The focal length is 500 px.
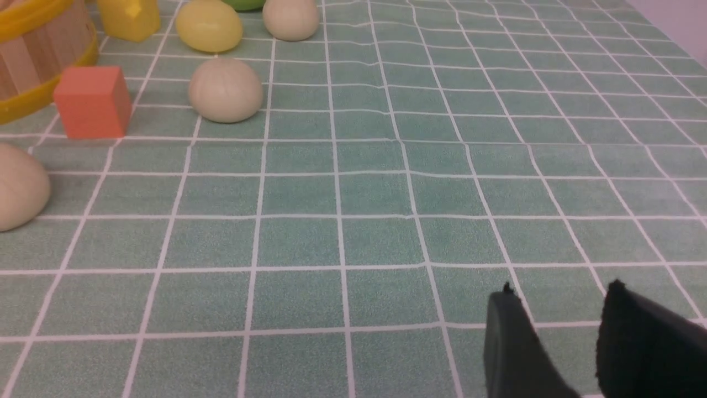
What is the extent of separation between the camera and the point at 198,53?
17.21 inches

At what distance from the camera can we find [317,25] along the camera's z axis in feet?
1.582

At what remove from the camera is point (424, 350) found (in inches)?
9.52

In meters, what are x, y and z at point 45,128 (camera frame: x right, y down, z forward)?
(-0.215, -0.054, 0.340)

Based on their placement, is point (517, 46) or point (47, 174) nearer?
point (47, 174)

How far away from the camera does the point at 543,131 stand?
40.1 cm

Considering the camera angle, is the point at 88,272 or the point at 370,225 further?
the point at 370,225

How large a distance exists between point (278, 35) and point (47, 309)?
32.0cm

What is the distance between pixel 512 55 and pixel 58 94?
395mm

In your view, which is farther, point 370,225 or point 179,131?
point 179,131

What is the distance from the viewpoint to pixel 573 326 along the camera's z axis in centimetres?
26.1

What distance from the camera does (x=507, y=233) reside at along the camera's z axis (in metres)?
0.308

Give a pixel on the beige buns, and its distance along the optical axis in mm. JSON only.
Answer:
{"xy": [17, 186], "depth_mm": 263}

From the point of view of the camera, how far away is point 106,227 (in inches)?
11.04

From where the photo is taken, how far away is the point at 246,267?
26.9 cm

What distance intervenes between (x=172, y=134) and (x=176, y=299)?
14.4cm

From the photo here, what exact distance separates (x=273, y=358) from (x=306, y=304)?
0.109 feet

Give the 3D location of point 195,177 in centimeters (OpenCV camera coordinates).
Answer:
(-10.7, -2.0, 31.8)
